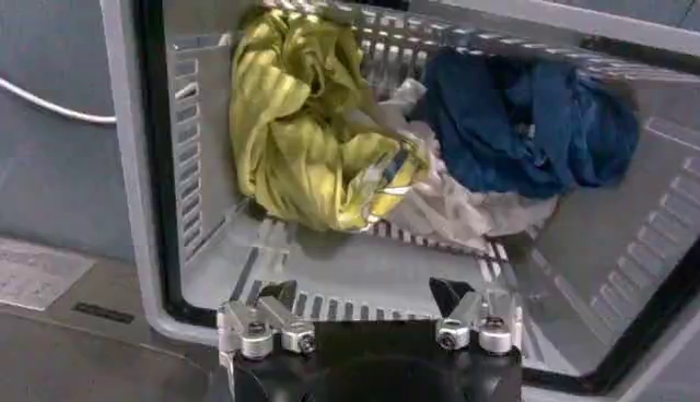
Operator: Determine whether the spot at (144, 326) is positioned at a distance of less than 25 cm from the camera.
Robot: Nope
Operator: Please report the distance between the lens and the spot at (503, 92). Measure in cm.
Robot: 35.2
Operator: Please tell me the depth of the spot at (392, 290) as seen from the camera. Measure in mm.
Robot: 394
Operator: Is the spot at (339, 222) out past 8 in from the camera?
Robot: Yep
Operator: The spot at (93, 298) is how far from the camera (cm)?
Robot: 48.3
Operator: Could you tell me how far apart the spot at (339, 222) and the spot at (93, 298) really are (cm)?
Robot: 38.2
